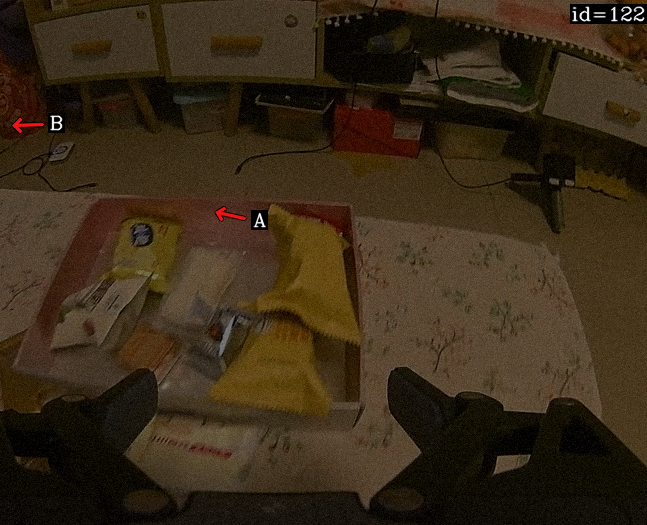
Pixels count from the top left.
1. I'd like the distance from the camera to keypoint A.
about 39.7 cm
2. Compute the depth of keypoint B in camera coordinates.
about 111.0 cm
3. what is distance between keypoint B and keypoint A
about 122.4 cm
